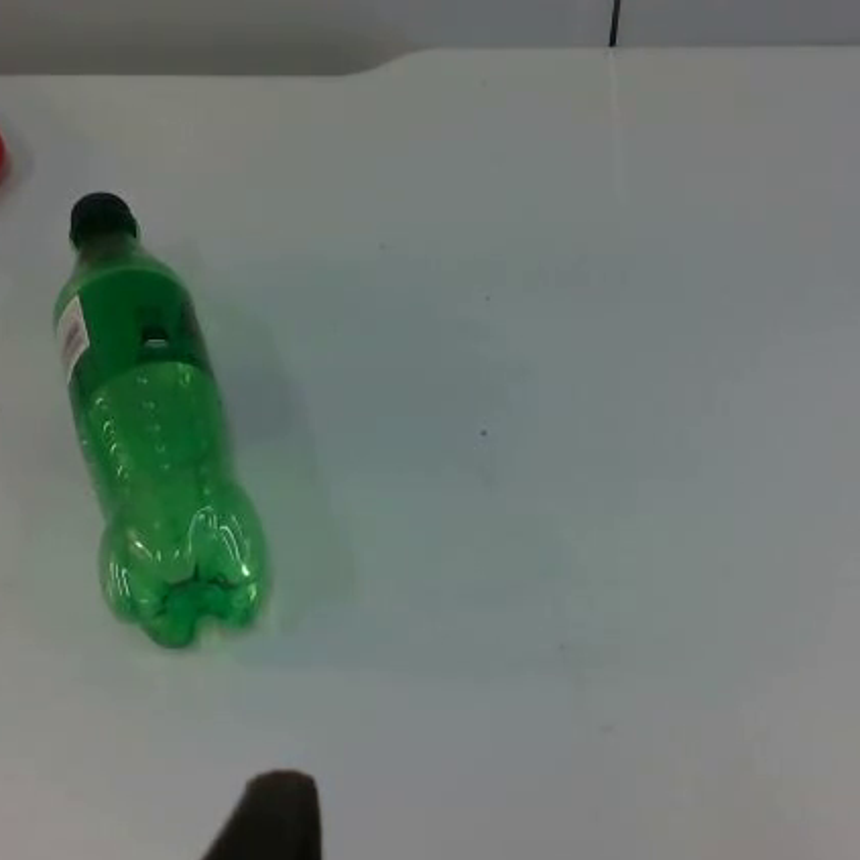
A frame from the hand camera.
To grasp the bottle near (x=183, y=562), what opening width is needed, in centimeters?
5.6 cm

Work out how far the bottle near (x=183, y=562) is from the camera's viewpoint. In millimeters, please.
433 mm

